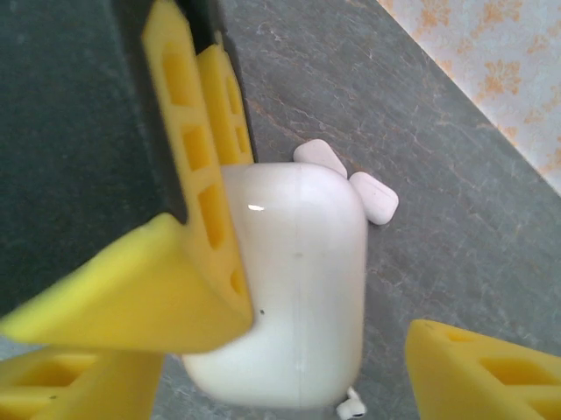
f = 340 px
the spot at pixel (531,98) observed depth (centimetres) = 46.9
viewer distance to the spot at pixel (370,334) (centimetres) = 31.9
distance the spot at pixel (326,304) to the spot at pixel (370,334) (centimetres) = 27.5
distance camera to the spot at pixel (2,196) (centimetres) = 4.4
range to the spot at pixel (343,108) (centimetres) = 43.0
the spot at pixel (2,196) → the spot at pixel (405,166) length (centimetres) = 41.9
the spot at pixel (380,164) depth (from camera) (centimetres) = 40.8
